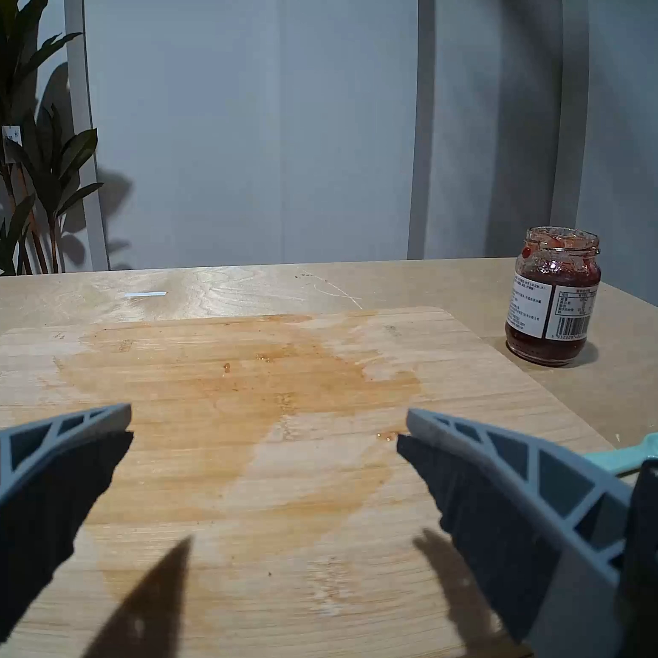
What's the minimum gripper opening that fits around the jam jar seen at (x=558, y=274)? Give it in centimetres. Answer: 5.4
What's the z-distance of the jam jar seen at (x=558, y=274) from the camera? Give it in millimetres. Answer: 253
